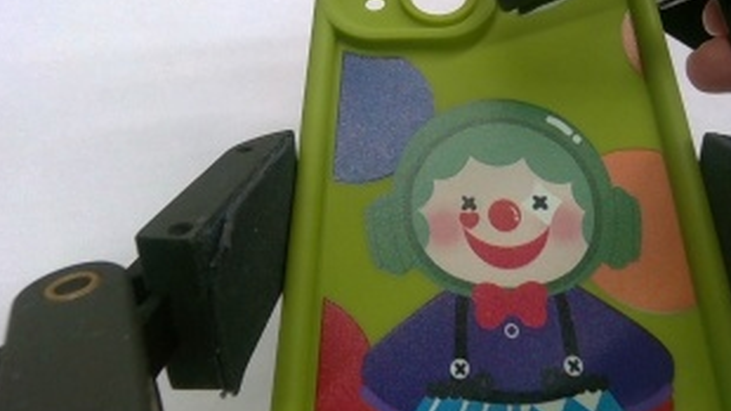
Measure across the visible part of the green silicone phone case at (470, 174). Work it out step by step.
Physical span: about 6.9 cm
Endpoints: (300, 174), (696, 174)
Span in the image = 696 - 300 = 396 px
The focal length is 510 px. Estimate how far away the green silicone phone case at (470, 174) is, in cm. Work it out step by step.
Distance from the camera = focal length * physical span / span in the image = 510 * 6.9 / 396 = 8.9 cm
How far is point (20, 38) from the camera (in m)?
0.231
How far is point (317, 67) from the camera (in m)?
0.097
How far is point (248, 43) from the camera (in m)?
0.276
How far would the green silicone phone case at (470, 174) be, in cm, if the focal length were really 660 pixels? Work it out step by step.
Distance from the camera = focal length * physical span / span in the image = 660 * 6.9 / 396 = 11.5 cm
